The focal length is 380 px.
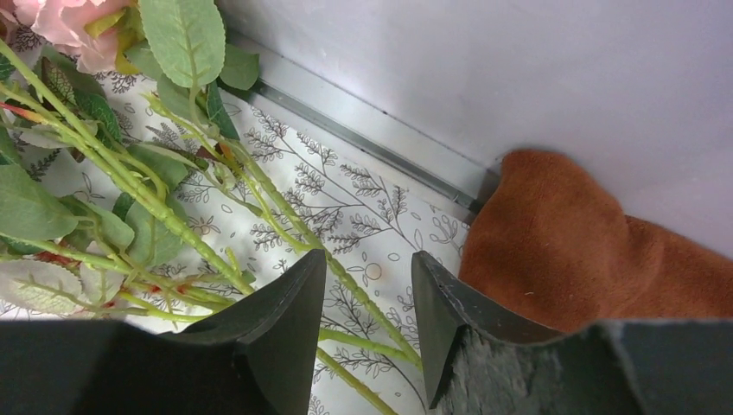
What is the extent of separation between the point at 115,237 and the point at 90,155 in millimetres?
40

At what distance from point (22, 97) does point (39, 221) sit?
0.187 feet

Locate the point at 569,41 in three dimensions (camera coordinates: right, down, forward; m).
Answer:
(0.067, -0.058, 0.125)

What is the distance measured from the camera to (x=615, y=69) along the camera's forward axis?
0.414ft

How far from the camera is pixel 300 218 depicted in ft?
0.67

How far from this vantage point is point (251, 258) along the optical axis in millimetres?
198

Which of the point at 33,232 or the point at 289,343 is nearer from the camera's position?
the point at 289,343

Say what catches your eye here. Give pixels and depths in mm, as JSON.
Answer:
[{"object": "brown cloth", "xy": [588, 243], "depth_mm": 182}]

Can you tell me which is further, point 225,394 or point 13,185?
point 13,185

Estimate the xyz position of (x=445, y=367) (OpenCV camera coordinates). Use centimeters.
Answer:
(1.7, 3.5, 8.5)

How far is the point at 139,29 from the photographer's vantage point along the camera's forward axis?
0.18 meters

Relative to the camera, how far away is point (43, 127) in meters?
0.17

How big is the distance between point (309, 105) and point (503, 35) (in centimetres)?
12.0

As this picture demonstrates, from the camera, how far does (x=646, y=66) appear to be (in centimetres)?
11.9

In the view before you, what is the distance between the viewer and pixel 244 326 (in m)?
0.07

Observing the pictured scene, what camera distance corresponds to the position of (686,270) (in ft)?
0.63

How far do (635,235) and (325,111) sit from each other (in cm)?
18.1

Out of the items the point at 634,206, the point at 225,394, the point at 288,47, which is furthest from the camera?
the point at 288,47
